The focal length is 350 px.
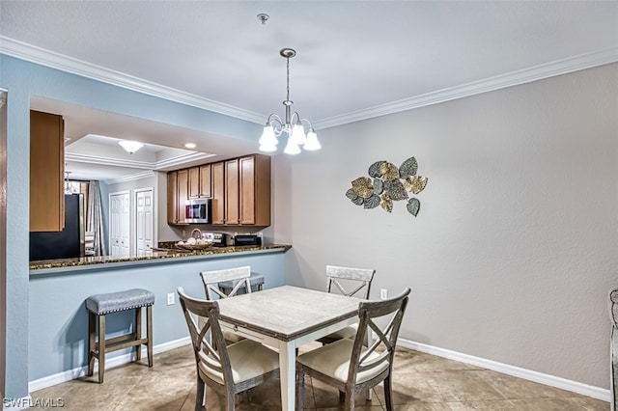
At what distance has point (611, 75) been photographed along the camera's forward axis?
252cm

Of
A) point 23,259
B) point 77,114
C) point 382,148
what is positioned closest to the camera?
point 23,259

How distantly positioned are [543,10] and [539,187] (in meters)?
1.36

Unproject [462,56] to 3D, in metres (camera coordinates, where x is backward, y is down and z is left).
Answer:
(-2.57, -1.10, -1.13)

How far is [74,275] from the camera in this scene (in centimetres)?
286

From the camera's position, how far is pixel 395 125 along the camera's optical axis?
3619mm

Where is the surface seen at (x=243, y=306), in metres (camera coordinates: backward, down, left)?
(-2.38, 0.69, 0.45)

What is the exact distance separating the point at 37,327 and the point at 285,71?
2742 millimetres

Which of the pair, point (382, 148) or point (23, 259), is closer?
point (23, 259)

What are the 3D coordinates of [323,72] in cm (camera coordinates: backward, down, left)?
(-283, -108, -11)

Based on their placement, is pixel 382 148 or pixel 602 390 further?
pixel 382 148

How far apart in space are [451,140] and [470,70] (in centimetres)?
65

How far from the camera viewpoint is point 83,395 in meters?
2.56

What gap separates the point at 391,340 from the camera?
2.10 meters

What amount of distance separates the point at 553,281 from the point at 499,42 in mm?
1838

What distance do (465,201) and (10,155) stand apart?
3563 millimetres

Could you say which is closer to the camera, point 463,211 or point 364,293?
point 463,211

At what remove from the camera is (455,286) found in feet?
10.5

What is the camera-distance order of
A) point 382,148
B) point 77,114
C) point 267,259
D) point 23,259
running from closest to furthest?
1. point 23,259
2. point 77,114
3. point 382,148
4. point 267,259

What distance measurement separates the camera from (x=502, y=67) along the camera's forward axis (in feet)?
9.01

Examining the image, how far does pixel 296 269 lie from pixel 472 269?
2151mm

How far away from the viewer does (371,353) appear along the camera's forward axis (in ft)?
6.72

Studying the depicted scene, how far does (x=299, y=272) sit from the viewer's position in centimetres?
447
